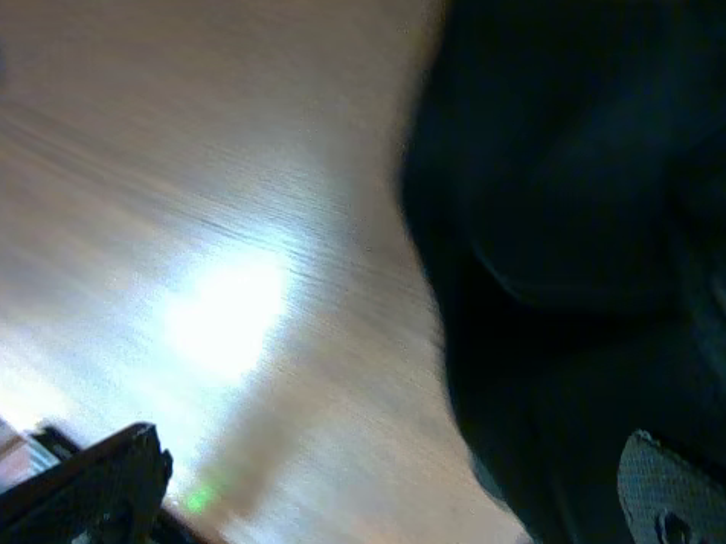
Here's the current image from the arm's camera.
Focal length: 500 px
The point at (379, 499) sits 0.319 metres from the camera.
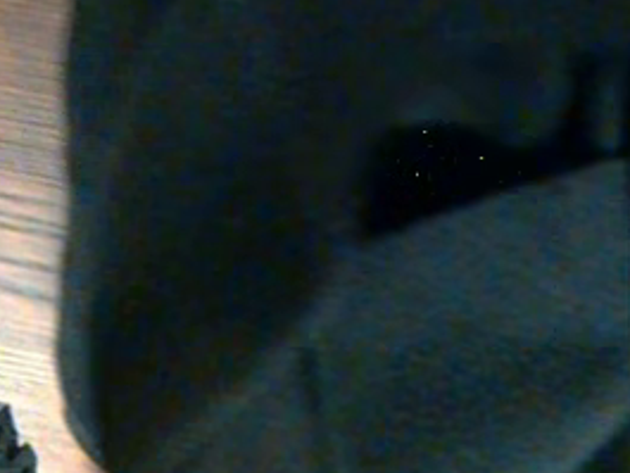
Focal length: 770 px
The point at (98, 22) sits 0.170 metres from the camera.
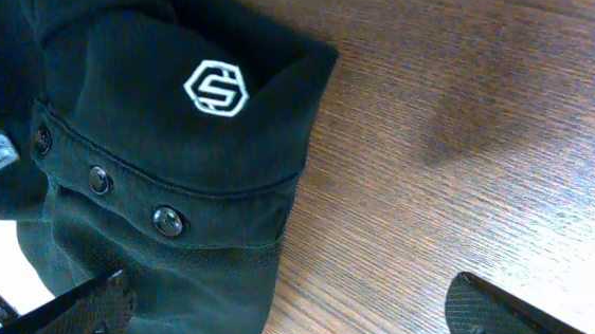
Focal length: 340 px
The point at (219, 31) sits 0.147 metres from the camera.
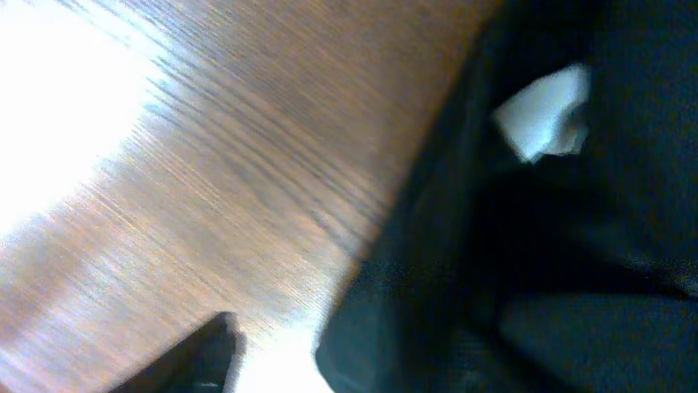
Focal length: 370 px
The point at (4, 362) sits 0.268 metres from the camera.
